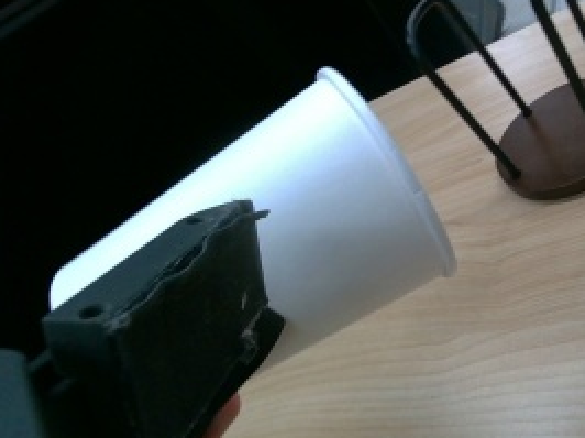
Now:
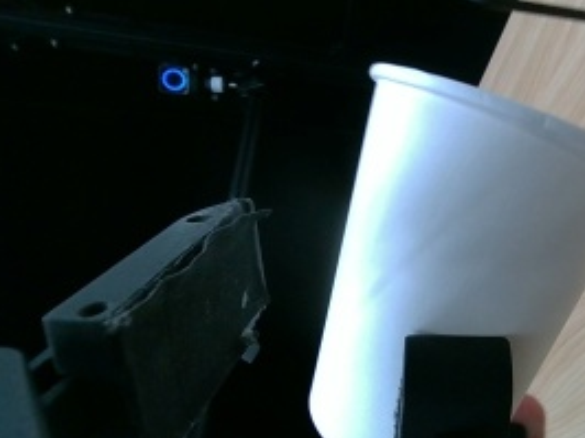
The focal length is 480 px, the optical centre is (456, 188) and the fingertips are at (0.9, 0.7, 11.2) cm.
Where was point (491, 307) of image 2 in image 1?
[297, 295]
